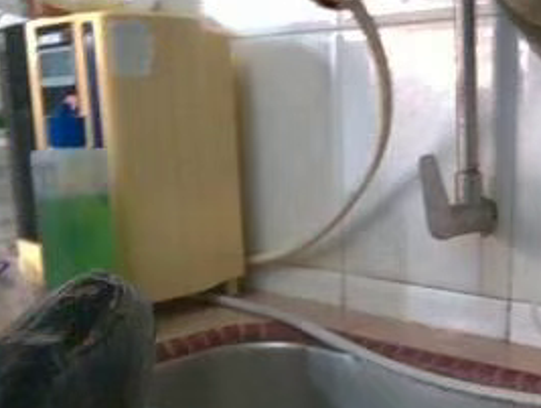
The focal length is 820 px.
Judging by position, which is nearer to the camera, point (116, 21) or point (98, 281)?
point (98, 281)

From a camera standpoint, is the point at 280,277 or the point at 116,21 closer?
the point at 116,21

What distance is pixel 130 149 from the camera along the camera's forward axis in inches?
30.38

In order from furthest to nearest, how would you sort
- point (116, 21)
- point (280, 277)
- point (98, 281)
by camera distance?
point (280, 277)
point (116, 21)
point (98, 281)

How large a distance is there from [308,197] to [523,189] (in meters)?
0.250

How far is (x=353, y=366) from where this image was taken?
695 mm

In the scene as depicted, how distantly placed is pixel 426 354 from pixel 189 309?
268mm

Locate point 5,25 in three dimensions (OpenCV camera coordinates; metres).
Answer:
(-0.285, -0.191, 0.944)

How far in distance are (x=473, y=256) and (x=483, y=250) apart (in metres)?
0.013

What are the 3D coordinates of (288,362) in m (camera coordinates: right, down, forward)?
(0.017, 0.146, 0.742)

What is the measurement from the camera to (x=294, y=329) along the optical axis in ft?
2.504

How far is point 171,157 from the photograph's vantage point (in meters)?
0.804

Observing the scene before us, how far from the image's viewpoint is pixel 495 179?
0.683 meters

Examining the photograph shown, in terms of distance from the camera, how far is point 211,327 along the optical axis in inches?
30.42

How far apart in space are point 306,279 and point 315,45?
23.8cm

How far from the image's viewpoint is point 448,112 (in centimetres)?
70.9

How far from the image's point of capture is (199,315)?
0.816 meters

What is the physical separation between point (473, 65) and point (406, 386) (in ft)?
0.878

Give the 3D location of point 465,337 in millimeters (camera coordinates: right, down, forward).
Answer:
(172, 119, 702)

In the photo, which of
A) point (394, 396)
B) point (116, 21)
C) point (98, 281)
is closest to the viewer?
point (98, 281)

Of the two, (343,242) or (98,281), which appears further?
(343,242)

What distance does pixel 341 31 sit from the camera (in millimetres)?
796

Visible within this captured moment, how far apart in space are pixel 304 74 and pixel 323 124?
5.6 cm
